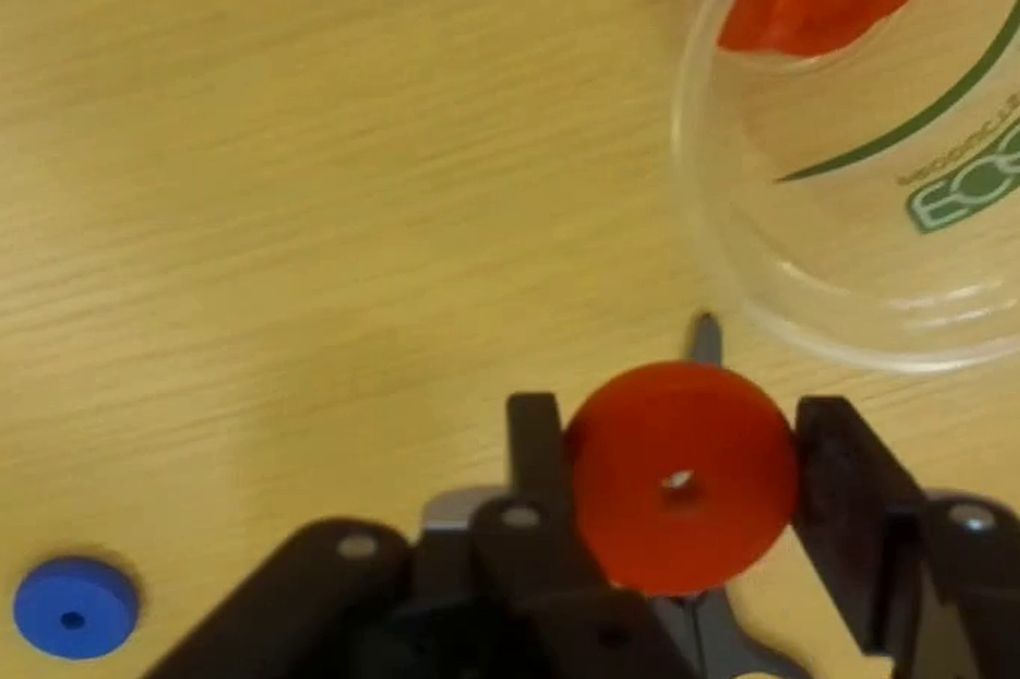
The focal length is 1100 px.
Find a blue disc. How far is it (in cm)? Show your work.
Pixel: (74, 607)
Edge pixels: (12, 607), (142, 607)
Size in pixels = 142 - 12 = 130 px
Real size ~ 4.0 cm
Depth = focal length * real size / size in pixels = 1100 * 4.0 / 130 = 33.8 cm
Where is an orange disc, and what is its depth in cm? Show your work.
Pixel: (673, 413)
Edge pixels: (672, 363), (698, 594)
Size in pixels = sqrt((698 - 672)**2 + (594 - 363)**2) = 232 px
Real size ~ 3.7 cm
Depth = focal length * real size / size in pixels = 1100 * 3.7 / 232 = 17.5 cm
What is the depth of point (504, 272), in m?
0.304
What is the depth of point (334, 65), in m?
0.271
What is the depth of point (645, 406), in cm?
16.1
